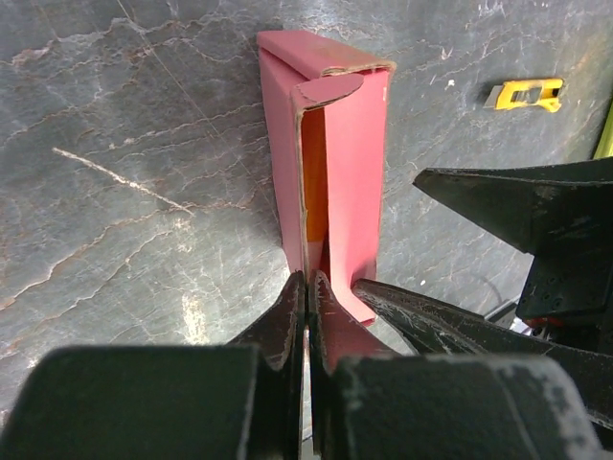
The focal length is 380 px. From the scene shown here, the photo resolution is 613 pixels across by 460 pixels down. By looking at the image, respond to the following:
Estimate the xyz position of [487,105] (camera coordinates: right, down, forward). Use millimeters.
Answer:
(147, -105, 314)

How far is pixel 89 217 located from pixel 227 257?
79 mm

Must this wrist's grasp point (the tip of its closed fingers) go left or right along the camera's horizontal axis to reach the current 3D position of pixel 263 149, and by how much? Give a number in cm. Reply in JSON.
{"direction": "left", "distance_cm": 2.4}

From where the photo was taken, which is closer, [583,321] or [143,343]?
[583,321]

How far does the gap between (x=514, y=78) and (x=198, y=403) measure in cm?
38.4

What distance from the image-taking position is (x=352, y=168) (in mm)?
135

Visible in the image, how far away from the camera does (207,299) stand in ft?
0.750

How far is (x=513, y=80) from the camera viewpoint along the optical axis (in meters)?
0.330

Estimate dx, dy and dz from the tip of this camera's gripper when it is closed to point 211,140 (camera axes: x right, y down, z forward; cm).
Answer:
(-4.8, -6.4, 3.6)

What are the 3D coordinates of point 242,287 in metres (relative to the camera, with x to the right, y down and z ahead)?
(-0.045, 0.036, 0.242)

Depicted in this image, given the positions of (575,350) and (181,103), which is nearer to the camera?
(575,350)

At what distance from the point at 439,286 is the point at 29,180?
0.389 m

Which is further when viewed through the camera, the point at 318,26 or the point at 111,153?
the point at 318,26

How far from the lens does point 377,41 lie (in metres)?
0.220

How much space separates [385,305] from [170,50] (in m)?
0.140

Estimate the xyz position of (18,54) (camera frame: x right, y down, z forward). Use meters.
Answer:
(-0.102, -0.061, 0.129)

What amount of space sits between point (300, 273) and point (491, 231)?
122mm

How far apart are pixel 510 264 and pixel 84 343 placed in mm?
544

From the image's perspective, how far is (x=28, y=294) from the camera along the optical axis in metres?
0.165

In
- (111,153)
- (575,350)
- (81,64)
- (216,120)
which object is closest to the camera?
(575,350)

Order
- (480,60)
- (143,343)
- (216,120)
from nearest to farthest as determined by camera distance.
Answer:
1. (216,120)
2. (143,343)
3. (480,60)

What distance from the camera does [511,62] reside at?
12.41 inches

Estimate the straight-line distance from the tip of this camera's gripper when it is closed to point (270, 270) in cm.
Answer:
10.5

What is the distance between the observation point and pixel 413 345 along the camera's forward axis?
0.175 meters

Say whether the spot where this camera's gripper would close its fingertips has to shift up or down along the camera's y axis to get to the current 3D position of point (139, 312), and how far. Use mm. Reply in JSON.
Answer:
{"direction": "down", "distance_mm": 25}

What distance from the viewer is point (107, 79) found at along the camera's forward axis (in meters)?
0.147

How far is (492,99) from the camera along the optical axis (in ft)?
1.016
